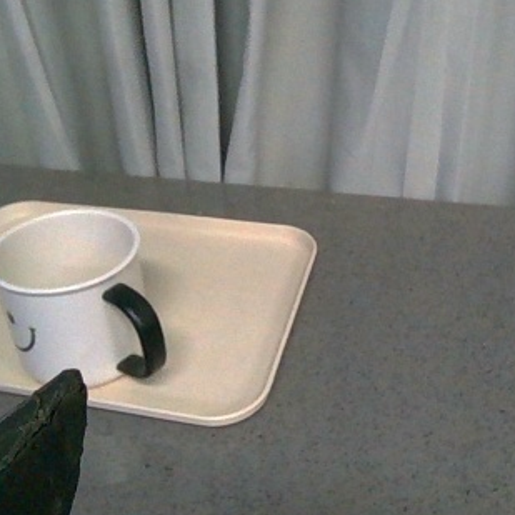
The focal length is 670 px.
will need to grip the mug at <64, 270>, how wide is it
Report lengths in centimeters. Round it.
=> Around 8 cm.
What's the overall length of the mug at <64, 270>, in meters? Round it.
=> Around 0.12 m.
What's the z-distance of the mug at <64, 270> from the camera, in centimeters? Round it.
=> Around 45 cm.
